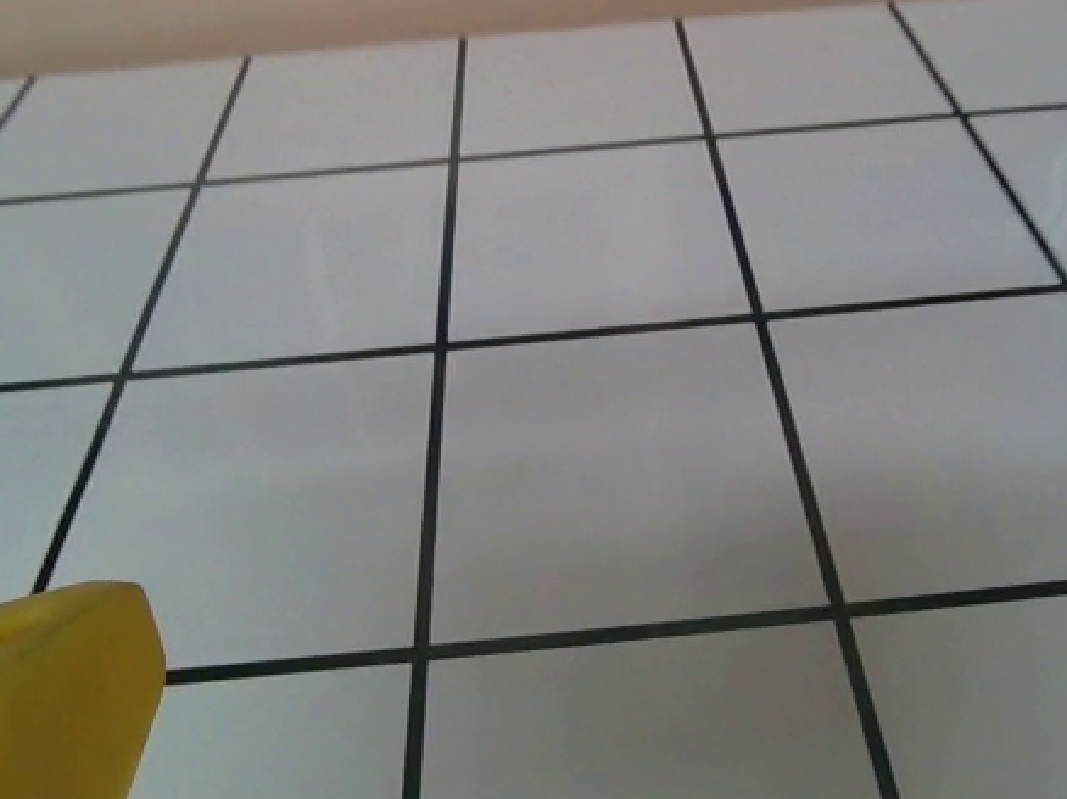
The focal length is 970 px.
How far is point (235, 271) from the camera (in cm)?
33.2
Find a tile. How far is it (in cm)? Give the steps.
Position in the image: (714, 739)
Edge pixels: (427, 738), (861, 738)
Size in pixels = 861 - 427 = 434 px
Physical size ≈ 9.5 cm
Distance from the camera = focal length * physical size / size in pixels = 970 * 9.5 / 434 = 21.2 cm
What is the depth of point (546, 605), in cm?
23.4
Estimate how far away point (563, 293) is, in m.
0.315
